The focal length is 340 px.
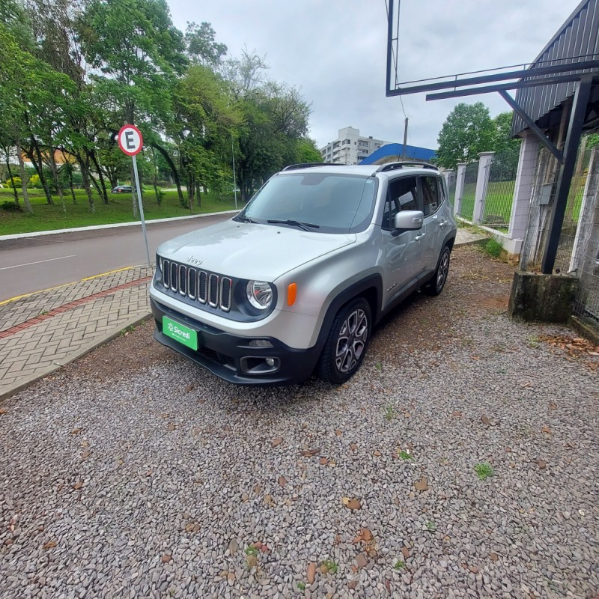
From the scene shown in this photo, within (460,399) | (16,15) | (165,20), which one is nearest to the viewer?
(460,399)

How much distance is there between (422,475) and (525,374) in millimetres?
1796

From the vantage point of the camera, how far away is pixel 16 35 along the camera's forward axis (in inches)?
609

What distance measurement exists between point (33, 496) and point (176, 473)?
83 centimetres

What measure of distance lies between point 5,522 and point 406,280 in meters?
3.91

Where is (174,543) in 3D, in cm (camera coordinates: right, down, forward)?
(-66, 128, 181)

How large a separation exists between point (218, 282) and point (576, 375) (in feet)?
11.0

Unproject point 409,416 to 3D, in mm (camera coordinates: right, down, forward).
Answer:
(872, 925, 2717)

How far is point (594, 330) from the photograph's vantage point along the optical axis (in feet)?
12.4

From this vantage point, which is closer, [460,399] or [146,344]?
[460,399]

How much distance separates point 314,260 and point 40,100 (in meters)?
19.4

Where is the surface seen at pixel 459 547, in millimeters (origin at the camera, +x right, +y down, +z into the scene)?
(815, 1265, 1753)

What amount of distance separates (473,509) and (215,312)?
207 centimetres

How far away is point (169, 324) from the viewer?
2906 mm

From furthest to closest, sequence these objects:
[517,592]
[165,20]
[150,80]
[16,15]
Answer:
[165,20], [150,80], [16,15], [517,592]

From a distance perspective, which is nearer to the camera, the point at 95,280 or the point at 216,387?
the point at 216,387

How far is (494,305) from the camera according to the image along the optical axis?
16.6 feet

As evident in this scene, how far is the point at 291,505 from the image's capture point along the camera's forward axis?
202 cm

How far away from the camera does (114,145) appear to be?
22.9 meters

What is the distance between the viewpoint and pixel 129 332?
167 inches

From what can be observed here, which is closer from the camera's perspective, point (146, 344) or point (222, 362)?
point (222, 362)

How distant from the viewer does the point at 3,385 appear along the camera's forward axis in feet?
10.4

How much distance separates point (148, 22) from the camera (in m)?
18.5
